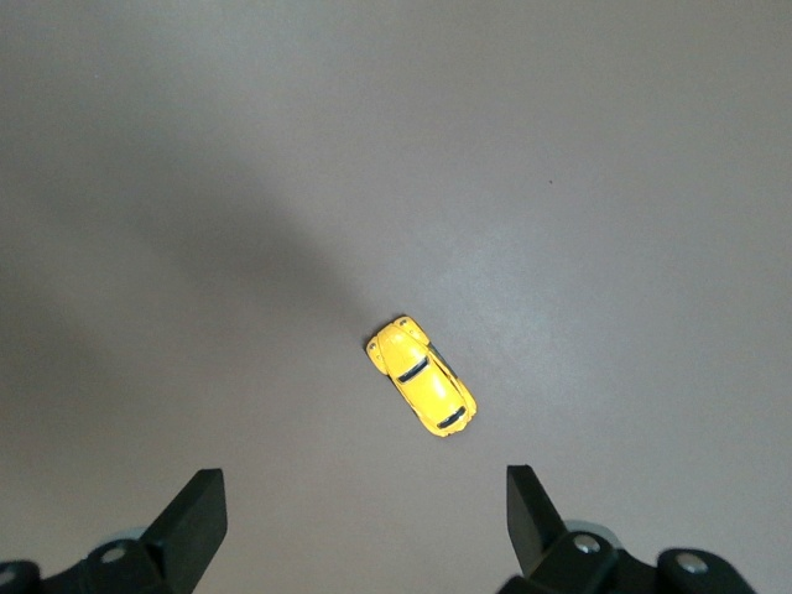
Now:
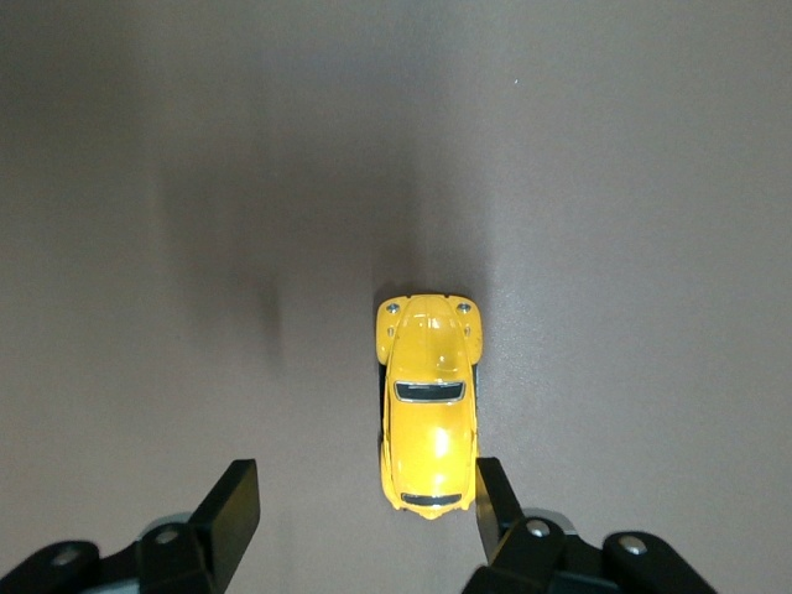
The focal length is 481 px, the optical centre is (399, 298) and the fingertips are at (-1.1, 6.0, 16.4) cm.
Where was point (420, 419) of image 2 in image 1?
[419, 385]
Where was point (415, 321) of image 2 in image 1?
[386, 344]
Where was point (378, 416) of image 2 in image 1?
[405, 400]
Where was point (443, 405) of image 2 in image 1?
[424, 371]
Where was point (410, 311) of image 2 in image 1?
[381, 341]
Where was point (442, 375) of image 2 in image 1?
[414, 359]
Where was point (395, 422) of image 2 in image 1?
[409, 395]
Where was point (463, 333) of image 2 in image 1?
[410, 334]
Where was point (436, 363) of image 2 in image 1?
[407, 356]
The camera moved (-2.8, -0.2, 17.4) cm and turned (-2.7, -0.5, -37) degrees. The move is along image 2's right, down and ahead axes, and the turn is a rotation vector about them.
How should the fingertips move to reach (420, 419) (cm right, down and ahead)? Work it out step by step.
Match in image 1: (419, 385)
Lens distortion: small
Without the rotation = (419, 385) rotated by (2.7, 0.5, 37) degrees = (374, 359)
Disparity in y = 359 - 419 = -60 px
Pixels from centre = 359 - 298 = 61 px
Depth = (focal length × move down - pixels from centre × move ahead) / disparity = (481 × (-0.2) - 61 × 17.4) / (-60) = (-96.2 - 1061.4) / (-60) = -1157.6 / (-60) = 19.3 cm
Right of the camera = (x - centre x) × depth / focal length = (420 - 399) × 19.3 / 481 = 0.8 cm
Down from the camera = (y - centre y) × depth / focal length = (419 - 298) × 19.3 / 481 = 4.9 cm
From the fingertips = (right, down, depth) - fingertips = (0.8, 4.9, 19.3) - (-1.1, 6.0, 16.4) = (1.9, -1.1, 2.9) cm
Would closing now pinch that exact spot? no
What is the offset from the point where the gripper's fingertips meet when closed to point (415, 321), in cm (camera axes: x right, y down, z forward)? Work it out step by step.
Match in image 1: (386, 344)
Lens distortion: small
Without the rotation = (386, 344) rotated by (2.7, 0.5, 37) degrees = (372, 307)
Disparity in x = 372 - 415 = -43 px
Pixels from centre = 372 - 399 = -27 px
Depth = (focal length × move right - pixels from centre × move ahead) / disparity = (481 × (-2.8) - (-27) × 17.4) / (-43) = (-1346.8 - (-469.8)) / (-43) = -877 / (-43) = 20.4 cm
Right of the camera = (x - centre x) × depth / focal length = (415 - 399) × 20.4 / 481 = 0.7 cm
Down from the camera = (y - centre y) × depth / focal length = (321 - 298) × 20.4 / 481 = 1.0 cm
From the fingertips = (right, down, depth) - fingertips = (0.7, 1.0, 20.4) - (-1.1, 6.0, 16.4) = (1.8, -5.0, 4.0) cm
Would closing now pinch that exact spot? no
